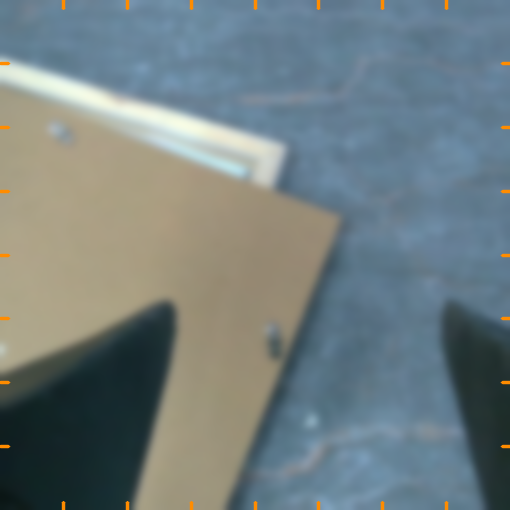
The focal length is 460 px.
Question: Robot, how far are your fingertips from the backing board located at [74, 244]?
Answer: 220 mm

